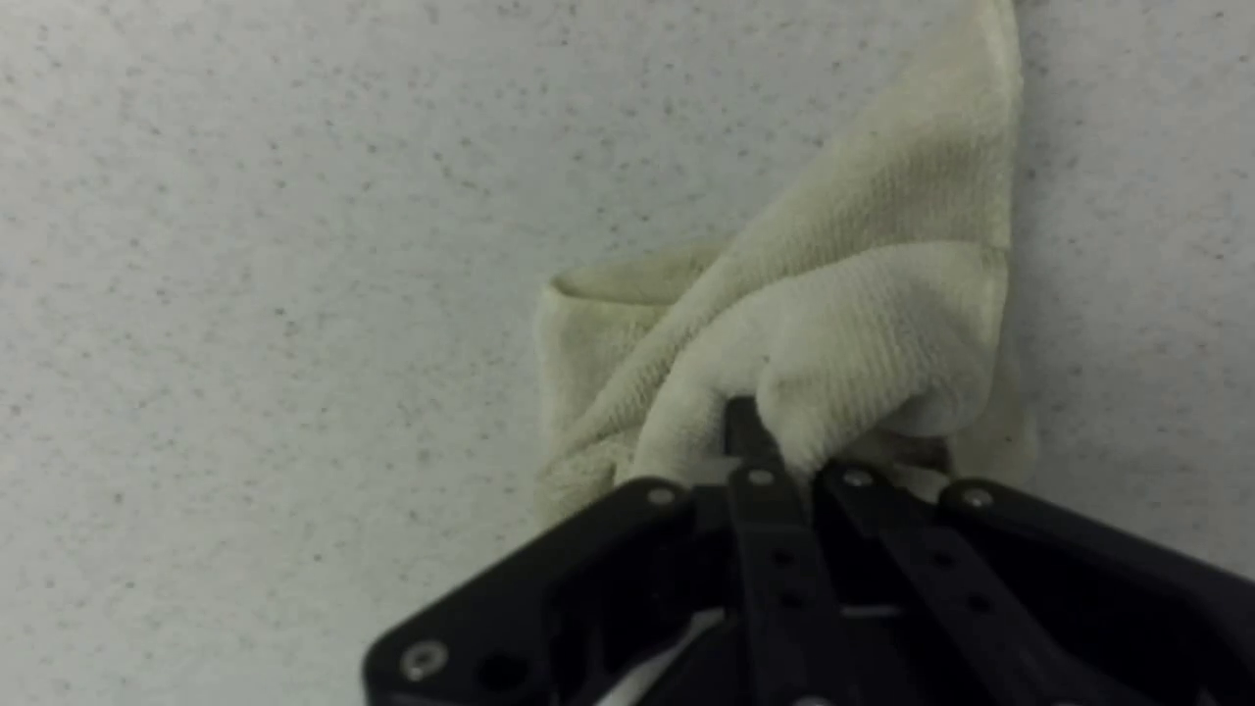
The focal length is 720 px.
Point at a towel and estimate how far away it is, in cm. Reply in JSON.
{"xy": [826, 317], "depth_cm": 14.9}
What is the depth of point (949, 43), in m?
0.165
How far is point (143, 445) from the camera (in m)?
0.193
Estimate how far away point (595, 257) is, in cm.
18.0
